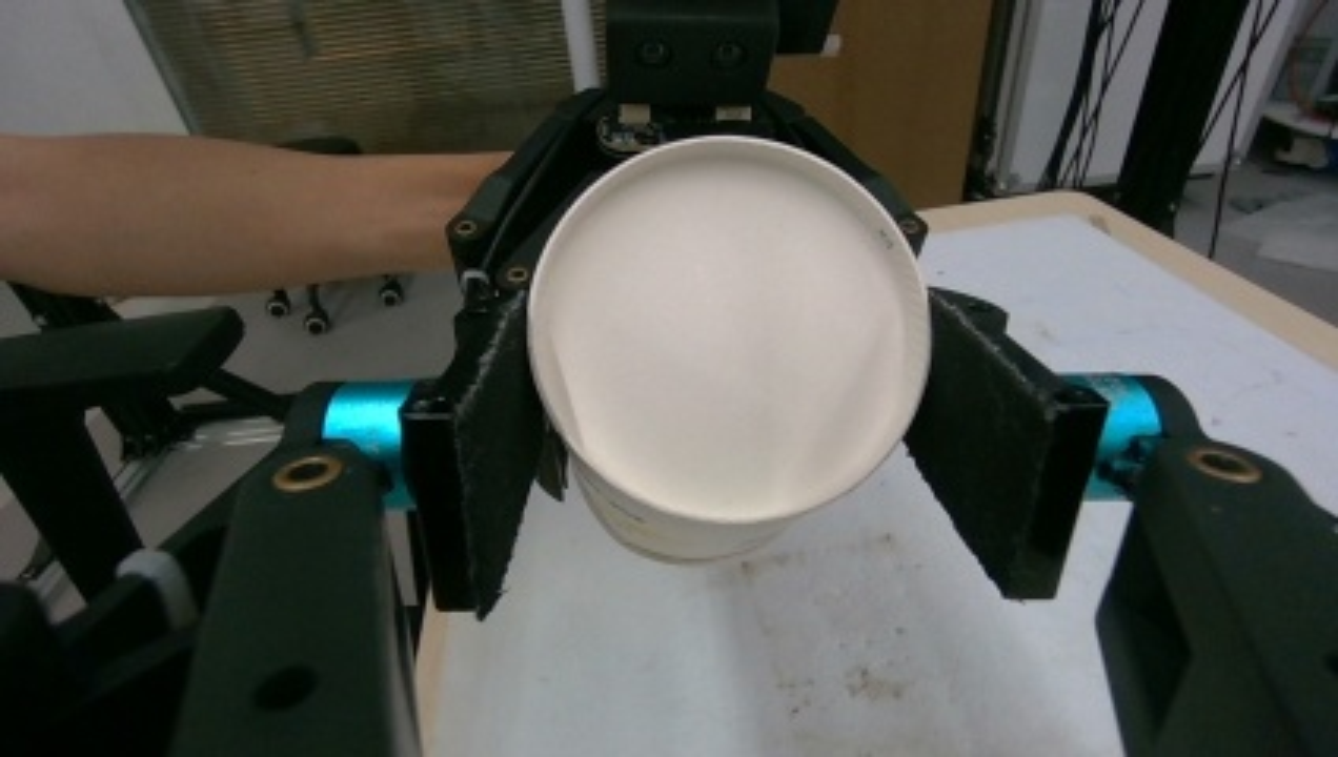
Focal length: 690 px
Prompt: open gripper how much for the white paper cup?
Response: 2.1 in

